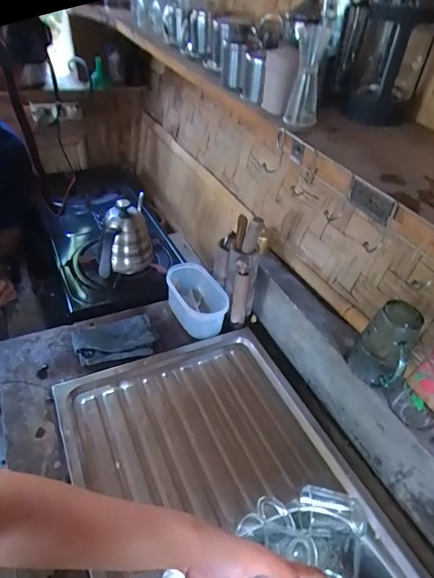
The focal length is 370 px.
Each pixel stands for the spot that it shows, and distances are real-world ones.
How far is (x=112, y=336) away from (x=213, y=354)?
20.8 cm

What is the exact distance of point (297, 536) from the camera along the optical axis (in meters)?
0.53

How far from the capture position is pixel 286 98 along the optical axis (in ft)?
1.72

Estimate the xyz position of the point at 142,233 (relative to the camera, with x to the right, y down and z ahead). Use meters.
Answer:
(-0.180, -0.135, 0.904)

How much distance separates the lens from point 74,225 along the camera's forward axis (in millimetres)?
1091

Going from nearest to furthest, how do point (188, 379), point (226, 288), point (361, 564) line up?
point (361, 564) < point (188, 379) < point (226, 288)

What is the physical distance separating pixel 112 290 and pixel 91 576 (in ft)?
1.85

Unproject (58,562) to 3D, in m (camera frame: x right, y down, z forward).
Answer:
(-0.139, 0.240, 0.329)

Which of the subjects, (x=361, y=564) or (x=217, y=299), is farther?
(x=217, y=299)

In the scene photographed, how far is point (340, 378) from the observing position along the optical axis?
0.65 meters

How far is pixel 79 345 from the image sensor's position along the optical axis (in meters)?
0.72

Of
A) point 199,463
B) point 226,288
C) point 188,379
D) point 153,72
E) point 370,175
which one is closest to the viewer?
point 370,175

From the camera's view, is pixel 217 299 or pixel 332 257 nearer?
pixel 332 257

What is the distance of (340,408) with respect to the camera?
65.8 centimetres

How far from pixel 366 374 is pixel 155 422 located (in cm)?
36.7

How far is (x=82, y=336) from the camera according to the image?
749 millimetres

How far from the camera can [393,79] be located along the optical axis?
48.5 cm

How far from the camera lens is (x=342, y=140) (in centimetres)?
47.8

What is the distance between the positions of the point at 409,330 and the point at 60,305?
0.76m

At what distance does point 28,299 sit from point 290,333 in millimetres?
668

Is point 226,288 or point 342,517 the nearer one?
point 342,517

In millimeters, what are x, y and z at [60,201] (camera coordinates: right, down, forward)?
(-503, -281, 1201)

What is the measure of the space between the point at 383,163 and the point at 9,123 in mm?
1086
